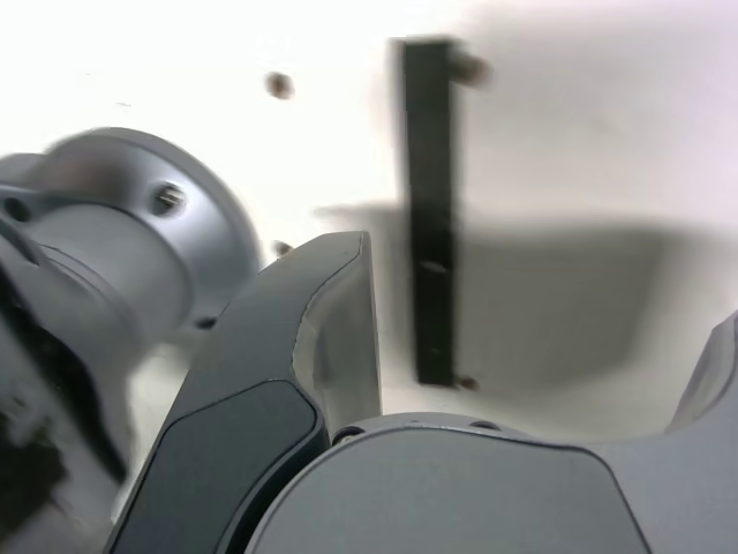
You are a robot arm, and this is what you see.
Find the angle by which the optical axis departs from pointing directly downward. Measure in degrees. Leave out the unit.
36
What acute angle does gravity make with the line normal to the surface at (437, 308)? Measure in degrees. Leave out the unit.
0
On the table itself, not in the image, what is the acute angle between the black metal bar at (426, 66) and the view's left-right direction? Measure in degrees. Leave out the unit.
84
